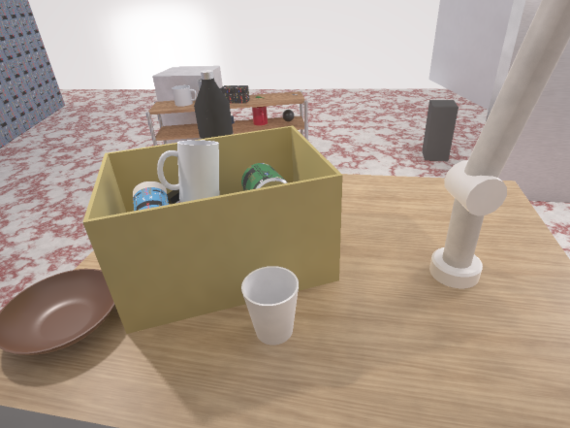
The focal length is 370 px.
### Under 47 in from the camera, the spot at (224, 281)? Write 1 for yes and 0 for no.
1

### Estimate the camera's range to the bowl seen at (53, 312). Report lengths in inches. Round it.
26 in

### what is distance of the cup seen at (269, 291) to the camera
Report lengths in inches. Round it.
24 in

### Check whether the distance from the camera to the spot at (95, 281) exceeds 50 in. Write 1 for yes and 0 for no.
0

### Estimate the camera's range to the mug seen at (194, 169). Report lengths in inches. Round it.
26 in

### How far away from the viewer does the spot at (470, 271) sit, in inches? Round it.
26 in

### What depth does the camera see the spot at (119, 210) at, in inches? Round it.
29 in

